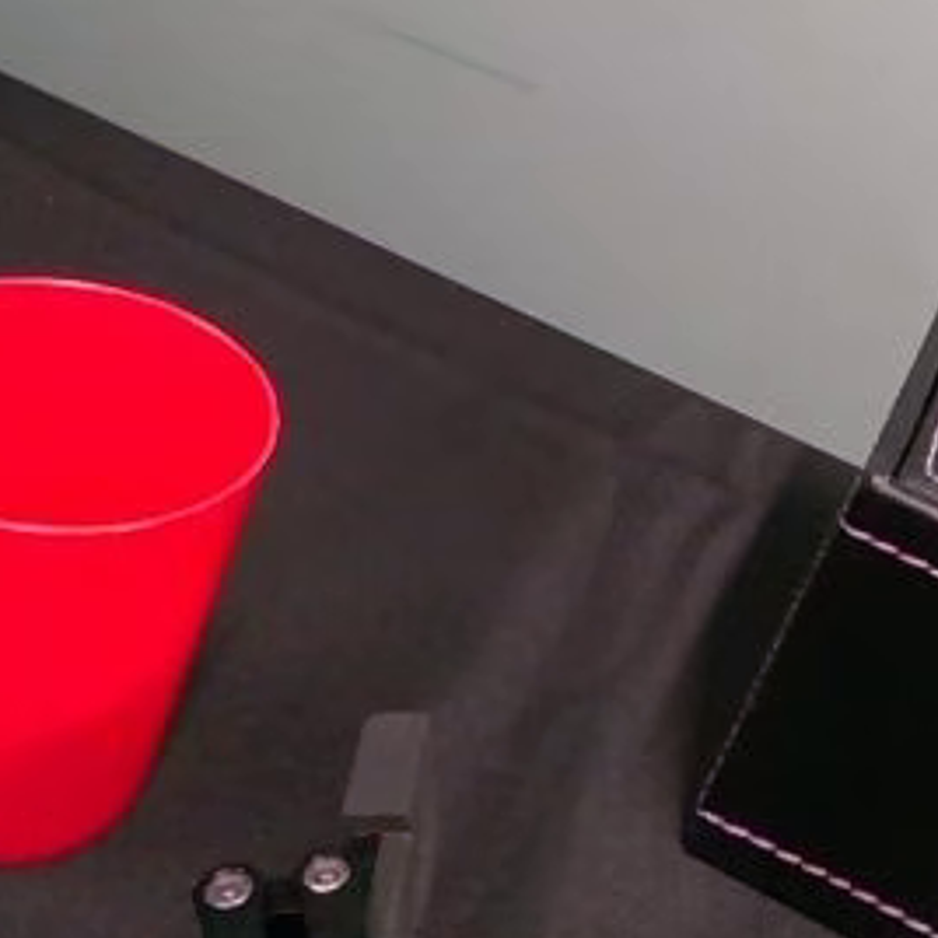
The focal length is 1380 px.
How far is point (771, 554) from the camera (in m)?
0.37
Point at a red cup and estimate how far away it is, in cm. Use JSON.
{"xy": [47, 558], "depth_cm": 18.1}
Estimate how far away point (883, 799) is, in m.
0.25
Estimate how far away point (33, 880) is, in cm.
22.6
